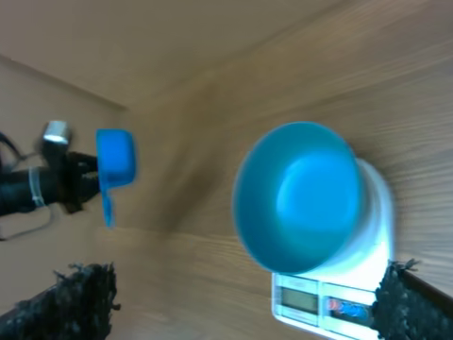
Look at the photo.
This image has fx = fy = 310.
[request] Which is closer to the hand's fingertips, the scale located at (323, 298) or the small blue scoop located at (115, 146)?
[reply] The scale
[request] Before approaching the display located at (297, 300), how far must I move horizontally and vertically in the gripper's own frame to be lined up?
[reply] 0.059 meters to the right / 0.246 meters down
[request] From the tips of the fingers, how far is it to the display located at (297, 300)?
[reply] 0.331 meters
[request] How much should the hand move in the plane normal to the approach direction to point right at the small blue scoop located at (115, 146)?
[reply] 0.184 meters to the left / 0.073 meters down
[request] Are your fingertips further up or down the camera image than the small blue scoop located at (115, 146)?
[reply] Down
